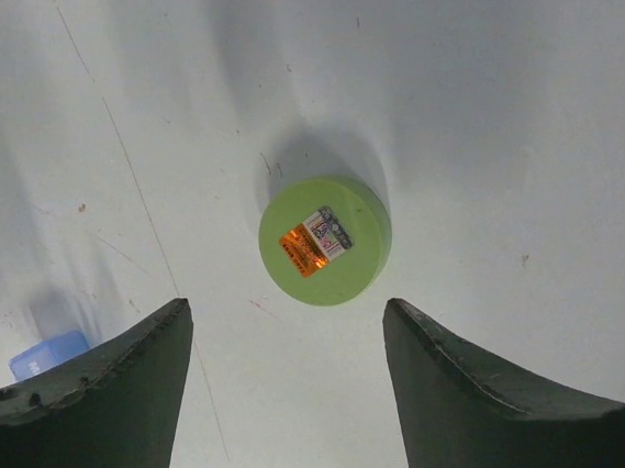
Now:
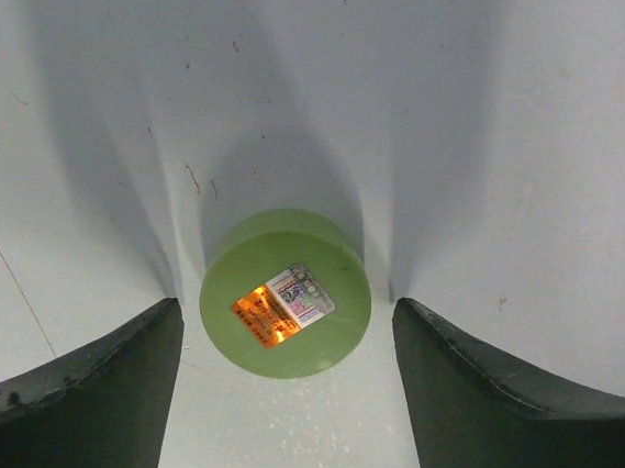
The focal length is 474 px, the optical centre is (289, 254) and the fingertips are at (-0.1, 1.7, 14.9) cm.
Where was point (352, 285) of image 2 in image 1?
[365, 225]
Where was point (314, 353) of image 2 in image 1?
[341, 283]
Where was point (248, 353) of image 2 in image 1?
[293, 281]
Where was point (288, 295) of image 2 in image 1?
[319, 232]
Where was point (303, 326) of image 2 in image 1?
[330, 260]
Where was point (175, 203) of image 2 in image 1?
[254, 180]
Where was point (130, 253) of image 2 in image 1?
[226, 219]
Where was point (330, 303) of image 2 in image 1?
[349, 240]
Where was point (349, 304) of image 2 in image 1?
[364, 242]
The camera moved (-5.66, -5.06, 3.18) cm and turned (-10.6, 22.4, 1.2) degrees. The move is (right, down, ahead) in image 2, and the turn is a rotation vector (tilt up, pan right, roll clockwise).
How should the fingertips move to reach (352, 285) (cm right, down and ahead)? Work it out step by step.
In image 1: (365, 225)
Lens distortion: small
With the camera's turn undone = (365, 225) rotated by (10.6, -22.4, -1.2) degrees = (174, 133)
Disparity in x = 174 - 352 = -178 px
Pixels from centre = 174 - 289 = -115 px
Depth = (focal length × move right - pixels from centre × move ahead) / disparity = (474 × (-5.66) - (-115) × 3.18) / (-178) = (-2682.84 - (-365.7)) / (-178) = -2317.14 / (-178) = 13.0 cm
Right of the camera = (x - centre x) × depth / focal length = (352 - 289) × 13.0 / 474 = 1.7 cm
Down from the camera = (y - centre y) × depth / focal length = (285 - 254) × 13.0 / 474 = 0.9 cm
From the fingertips = (right, down, depth) - fingertips = (1.7, 0.9, 13.0) - (-0.1, 1.7, 14.9) = (1.8, -0.8, -1.9) cm
Between the fingers? no
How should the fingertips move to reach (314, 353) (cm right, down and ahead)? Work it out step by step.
In image 1: (341, 283)
Lens distortion: small
With the camera's turn undone = (341, 283) rotated by (10.6, -22.4, -1.2) degrees = (151, 194)
Disparity in x = 151 - 314 = -163 px
Pixels from centre = 151 - 289 = -138 px
Depth = (focal length × move right - pixels from centre × move ahead) / disparity = (474 × (-5.66) - (-138) × 3.18) / (-163) = (-2682.84 - (-438.84)) / (-163) = -2244 / (-163) = 13.8 cm
Right of the camera = (x - centre x) × depth / focal length = (314 - 289) × 13.8 / 474 = 0.7 cm
Down from the camera = (y - centre y) × depth / focal length = (353 - 254) × 13.8 / 474 = 2.9 cm
From the fingertips = (right, down, depth) - fingertips = (0.7, 2.9, 13.8) - (-0.1, 1.7, 14.9) = (0.8, 1.2, -1.1) cm
Between the fingers? yes
